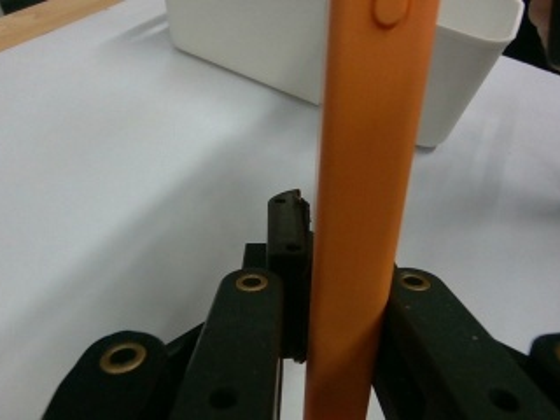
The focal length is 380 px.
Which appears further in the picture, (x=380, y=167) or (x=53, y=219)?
(x=53, y=219)

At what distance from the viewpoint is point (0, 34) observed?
0.38m

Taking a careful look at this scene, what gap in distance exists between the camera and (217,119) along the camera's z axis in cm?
30.2

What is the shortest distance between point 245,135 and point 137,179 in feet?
0.29

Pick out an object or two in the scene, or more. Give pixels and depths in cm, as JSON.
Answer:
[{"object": "case", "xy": [363, 175], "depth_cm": 5.9}, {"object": "tray", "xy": [272, 44], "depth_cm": 30.2}]

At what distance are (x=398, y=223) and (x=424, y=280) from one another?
2.2 centimetres

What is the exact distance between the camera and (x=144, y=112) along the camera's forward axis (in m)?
0.30

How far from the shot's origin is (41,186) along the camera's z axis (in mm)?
240

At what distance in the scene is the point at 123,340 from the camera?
0.202 ft

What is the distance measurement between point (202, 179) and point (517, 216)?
224 mm

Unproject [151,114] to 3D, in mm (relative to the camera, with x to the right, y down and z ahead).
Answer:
(-101, -75, 297)

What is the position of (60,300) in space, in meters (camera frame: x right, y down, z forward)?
(-0.114, 0.047, 0.194)

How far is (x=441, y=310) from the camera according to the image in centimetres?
6.8

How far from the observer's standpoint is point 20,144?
26.1cm

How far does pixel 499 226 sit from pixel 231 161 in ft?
0.63

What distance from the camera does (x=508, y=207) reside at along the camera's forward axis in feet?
0.91

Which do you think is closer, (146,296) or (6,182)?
(146,296)

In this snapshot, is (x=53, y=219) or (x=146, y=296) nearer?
(x=146, y=296)
